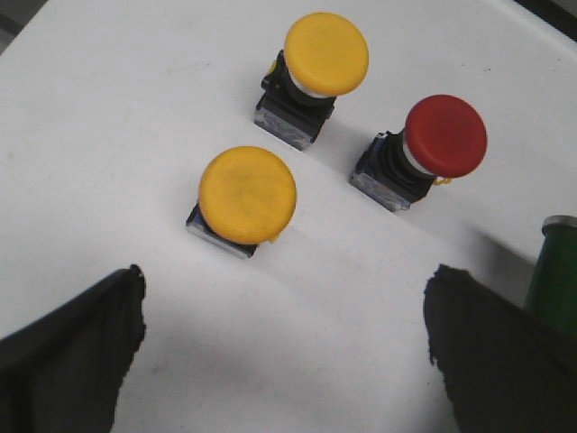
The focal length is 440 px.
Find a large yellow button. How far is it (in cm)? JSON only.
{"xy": [247, 196], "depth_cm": 16.8}
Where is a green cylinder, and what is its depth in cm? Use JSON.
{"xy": [552, 297], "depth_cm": 19.9}
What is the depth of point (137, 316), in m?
0.109
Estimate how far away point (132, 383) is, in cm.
21.0
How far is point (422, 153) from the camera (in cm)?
19.1
